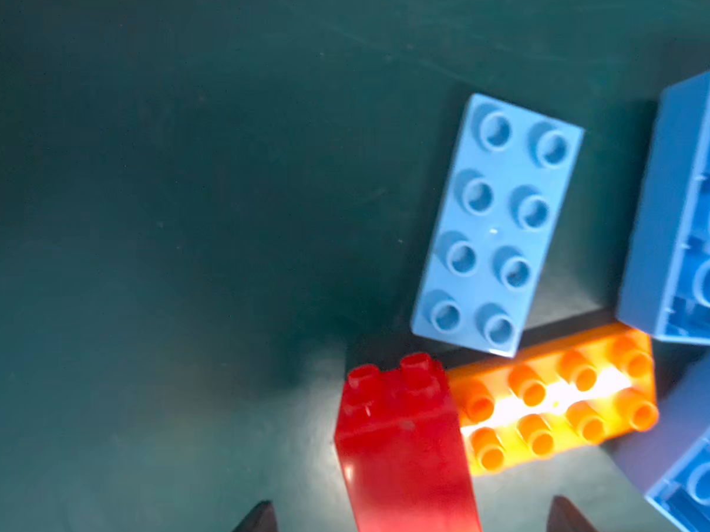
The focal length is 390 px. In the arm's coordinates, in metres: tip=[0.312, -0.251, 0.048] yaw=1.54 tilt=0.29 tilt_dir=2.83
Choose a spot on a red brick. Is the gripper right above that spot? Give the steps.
Red brick: pixel (404, 469)
Going straight down, the gripper lands at: (411, 489)
Gap right in the picture: about -0.001 m
Gap up in the picture: about 0.005 m
Picture right, in the arm's axes = (cos(yaw), sin(yaw)) = (cos(1.54), sin(1.54)) = (0.031, 1.000)
Picture up, in the arm's axes = (-sin(yaw), cos(yaw)) = (-1.000, 0.031)
Move = gap right * picture right + gap up * picture up = -0.001 * (0.031, 1.000) + 0.005 * (-1.000, 0.031) = (-0.005, -0.001) m
Goal = tip + move = (0.312, -0.251) + (-0.005, -0.001) = (0.307, -0.252) m
Distance to move = sqrt((-0.005)^2 + (-0.001)^2) = 0.005 m
Lined up (within 0.02 m)? 0.005 < 0.02, so yes
